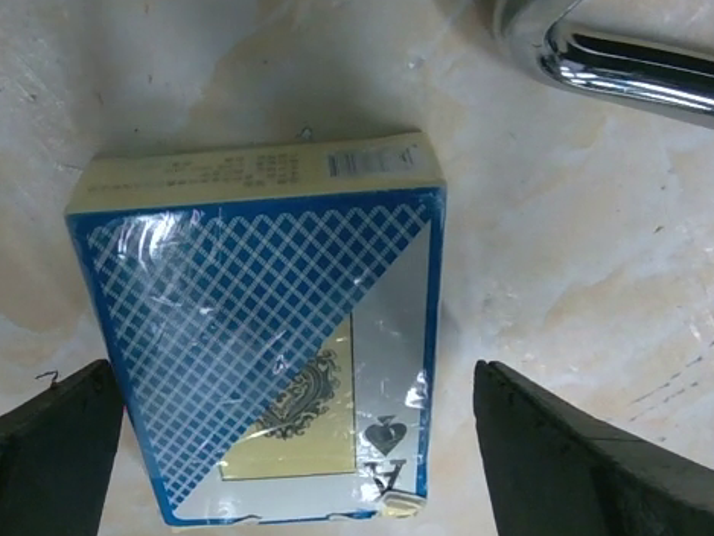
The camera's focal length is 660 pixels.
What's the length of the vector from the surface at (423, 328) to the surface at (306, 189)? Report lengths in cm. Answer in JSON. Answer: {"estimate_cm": 4}
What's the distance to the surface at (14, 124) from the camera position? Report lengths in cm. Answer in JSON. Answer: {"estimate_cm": 12}
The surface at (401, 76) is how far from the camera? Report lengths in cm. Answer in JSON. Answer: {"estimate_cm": 12}
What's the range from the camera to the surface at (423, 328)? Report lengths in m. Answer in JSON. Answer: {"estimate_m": 0.13}
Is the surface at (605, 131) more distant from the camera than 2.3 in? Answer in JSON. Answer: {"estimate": true}
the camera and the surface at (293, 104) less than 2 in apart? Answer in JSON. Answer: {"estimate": false}
